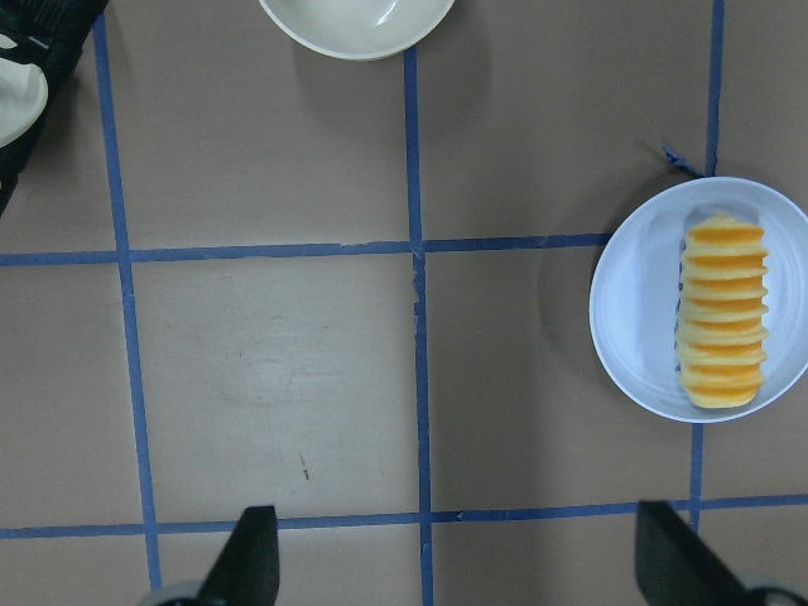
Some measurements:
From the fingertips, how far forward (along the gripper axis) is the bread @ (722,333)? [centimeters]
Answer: 29.6 centimeters
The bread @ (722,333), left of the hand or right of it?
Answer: right
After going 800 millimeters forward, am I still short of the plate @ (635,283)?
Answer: no
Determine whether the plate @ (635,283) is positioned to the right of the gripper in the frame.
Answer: yes
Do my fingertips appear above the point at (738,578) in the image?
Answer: yes
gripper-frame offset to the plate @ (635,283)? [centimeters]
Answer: 17.6 centimeters to the right, 3.8 centimeters up, 33.7 centimeters forward
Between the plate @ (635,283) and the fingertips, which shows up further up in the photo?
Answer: the plate @ (635,283)
